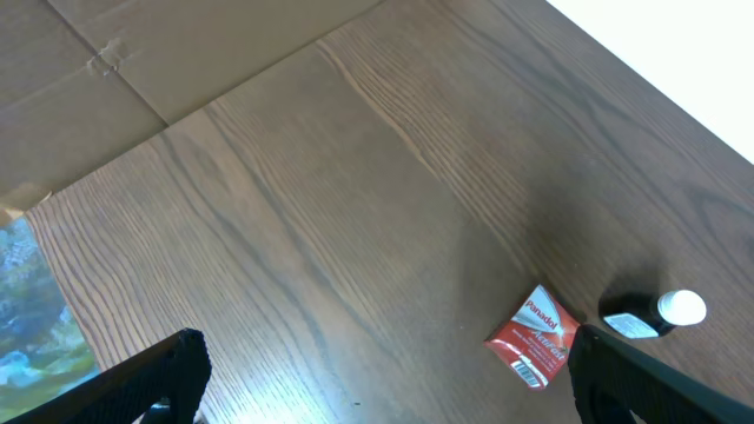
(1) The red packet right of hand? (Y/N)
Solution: Y.
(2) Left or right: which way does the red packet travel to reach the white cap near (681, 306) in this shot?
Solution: Right.
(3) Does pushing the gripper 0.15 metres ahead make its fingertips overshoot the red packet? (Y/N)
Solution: N.
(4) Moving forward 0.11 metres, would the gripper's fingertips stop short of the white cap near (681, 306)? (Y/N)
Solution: Y.
